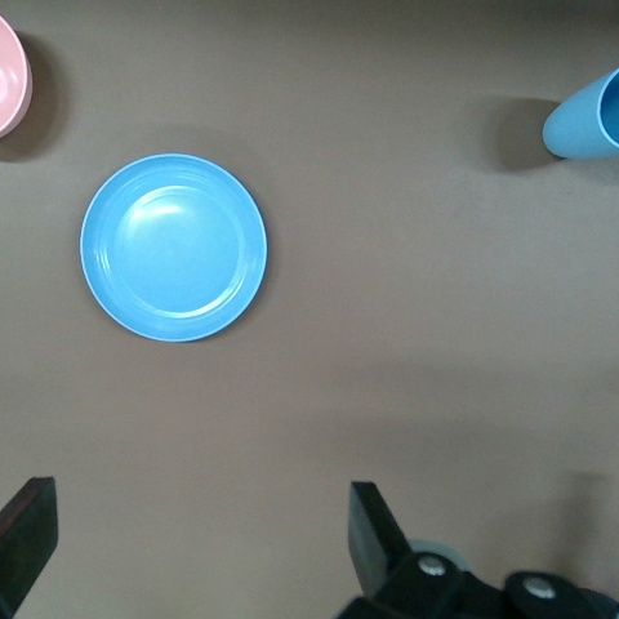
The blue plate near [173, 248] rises 1.8 cm from the tabletop.
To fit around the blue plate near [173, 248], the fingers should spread 20.1 cm.
